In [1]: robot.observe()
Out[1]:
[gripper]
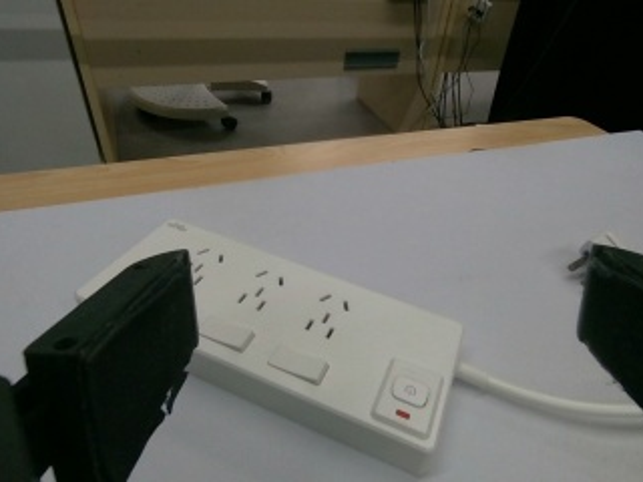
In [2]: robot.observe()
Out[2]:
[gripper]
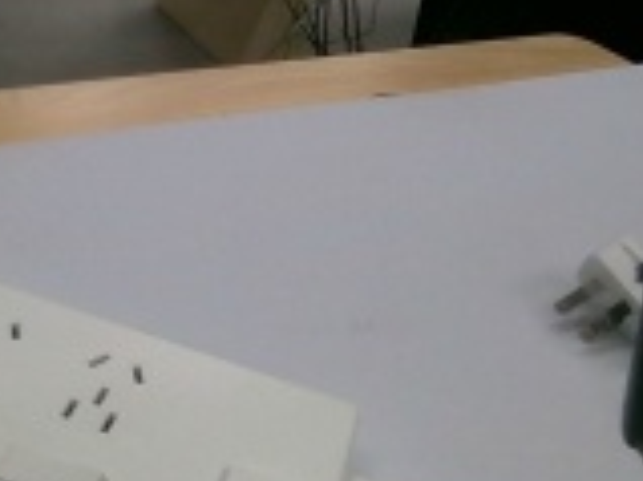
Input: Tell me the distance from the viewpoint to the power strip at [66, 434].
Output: It's about 0.249 metres away.
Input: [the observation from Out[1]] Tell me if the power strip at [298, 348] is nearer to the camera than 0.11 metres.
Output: no
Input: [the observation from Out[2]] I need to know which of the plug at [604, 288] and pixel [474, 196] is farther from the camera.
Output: I'd go with pixel [474, 196].
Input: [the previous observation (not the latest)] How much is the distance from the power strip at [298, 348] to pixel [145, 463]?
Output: Around 0.090 metres, point to point.
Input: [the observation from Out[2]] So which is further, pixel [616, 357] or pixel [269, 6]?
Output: pixel [269, 6]
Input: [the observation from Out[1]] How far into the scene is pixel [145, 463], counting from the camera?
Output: Roughly 0.211 metres.
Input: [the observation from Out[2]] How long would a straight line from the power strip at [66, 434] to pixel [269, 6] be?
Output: Best guess: 1.705 metres.
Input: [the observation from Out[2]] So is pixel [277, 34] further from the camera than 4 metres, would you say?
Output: no
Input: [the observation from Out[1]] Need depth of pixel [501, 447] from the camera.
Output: Estimated at 0.226 metres.
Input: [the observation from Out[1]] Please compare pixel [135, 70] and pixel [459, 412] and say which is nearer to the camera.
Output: The nearer one is pixel [459, 412].
